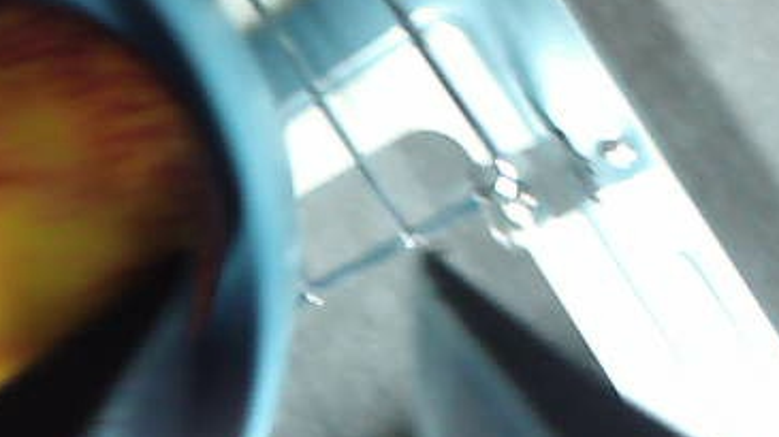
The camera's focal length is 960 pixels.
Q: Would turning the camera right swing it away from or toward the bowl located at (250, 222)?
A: Away from.
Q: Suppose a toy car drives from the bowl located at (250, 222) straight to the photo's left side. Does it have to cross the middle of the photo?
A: No.
